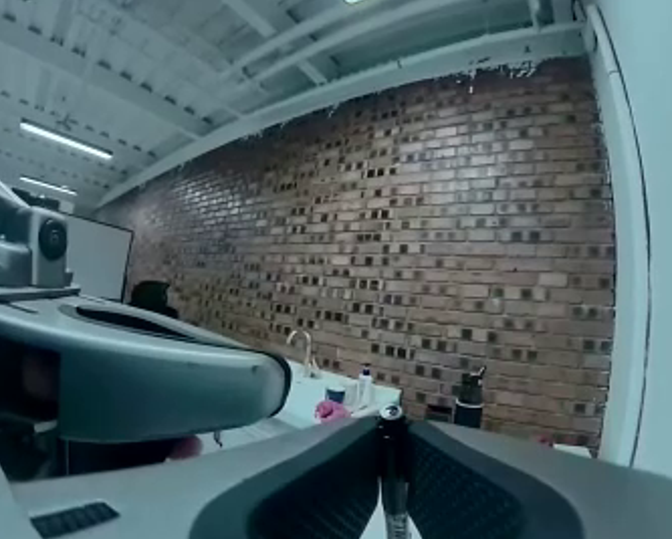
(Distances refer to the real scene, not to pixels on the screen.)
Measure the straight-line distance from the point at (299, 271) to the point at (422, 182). 0.85 m
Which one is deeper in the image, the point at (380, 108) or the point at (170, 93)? The point at (170, 93)
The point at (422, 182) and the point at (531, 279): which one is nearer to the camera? The point at (531, 279)
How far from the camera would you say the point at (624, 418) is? 0.48 m
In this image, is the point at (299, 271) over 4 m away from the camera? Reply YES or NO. NO
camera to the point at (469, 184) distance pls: 1.24 m
